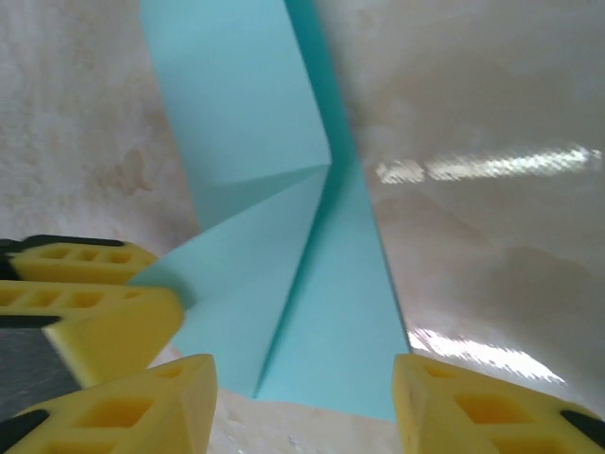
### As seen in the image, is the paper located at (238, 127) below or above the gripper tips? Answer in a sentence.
The paper located at (238, 127) appears above the gripper tips in the image.

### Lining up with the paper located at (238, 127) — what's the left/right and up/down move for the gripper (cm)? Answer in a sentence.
Jog 2.7 centimeters to the left and 4.4 centimeters up.

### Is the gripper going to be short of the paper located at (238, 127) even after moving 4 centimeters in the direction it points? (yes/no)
yes

